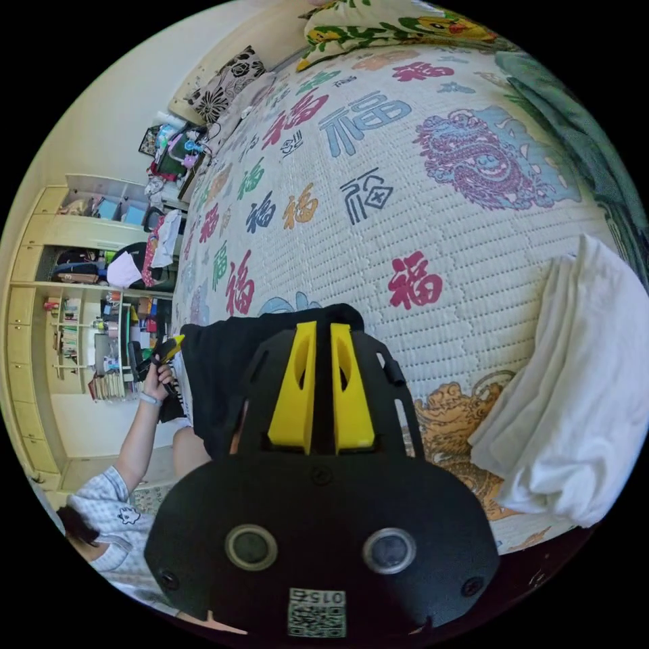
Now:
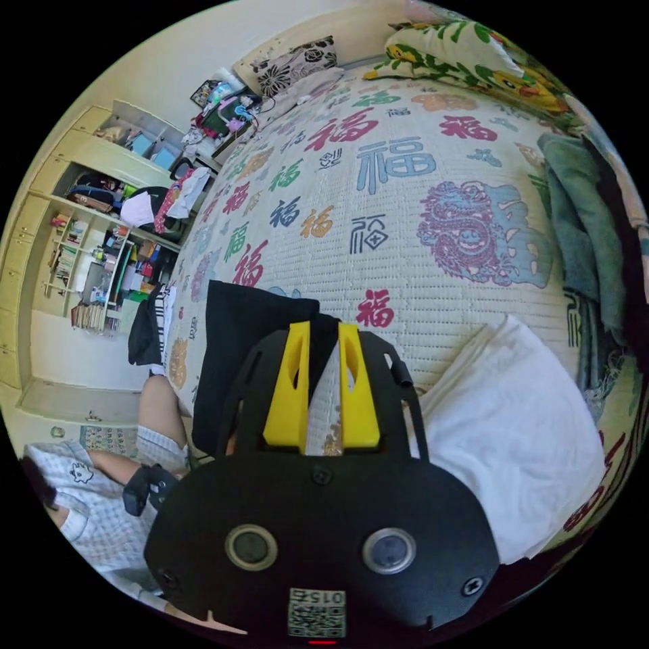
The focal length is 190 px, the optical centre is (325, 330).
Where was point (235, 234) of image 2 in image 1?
[217, 259]
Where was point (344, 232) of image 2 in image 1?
[335, 204]
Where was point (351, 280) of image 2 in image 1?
[366, 255]
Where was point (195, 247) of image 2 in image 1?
[184, 288]
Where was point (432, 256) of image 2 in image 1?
[458, 193]
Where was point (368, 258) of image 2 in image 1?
[378, 221]
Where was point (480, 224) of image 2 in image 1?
[490, 146]
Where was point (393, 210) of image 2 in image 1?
[386, 160]
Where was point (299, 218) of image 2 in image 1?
[278, 211]
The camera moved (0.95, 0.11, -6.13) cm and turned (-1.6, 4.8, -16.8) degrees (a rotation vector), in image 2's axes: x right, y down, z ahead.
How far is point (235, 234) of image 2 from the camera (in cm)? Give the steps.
In image 1: (217, 259)
Lens distortion: too large to triangulate
Estimated depth ≈ 38.2 cm
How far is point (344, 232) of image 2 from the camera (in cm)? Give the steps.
In image 1: (335, 204)
Lens distortion: too large to triangulate
Estimated depth ≈ 22.8 cm
